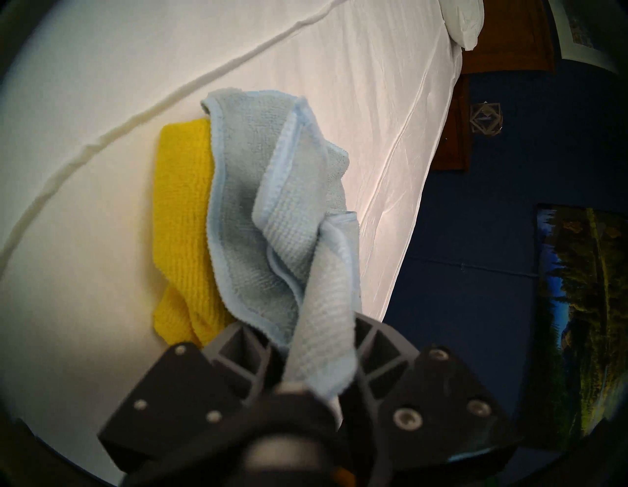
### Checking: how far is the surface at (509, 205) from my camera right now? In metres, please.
1.160 m

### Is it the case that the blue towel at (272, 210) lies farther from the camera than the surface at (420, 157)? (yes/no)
no

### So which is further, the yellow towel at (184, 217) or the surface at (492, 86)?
the surface at (492, 86)

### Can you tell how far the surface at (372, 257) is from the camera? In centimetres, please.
35.6 cm

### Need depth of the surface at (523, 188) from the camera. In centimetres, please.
116.0 cm

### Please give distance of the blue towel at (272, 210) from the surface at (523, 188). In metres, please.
1.631 m

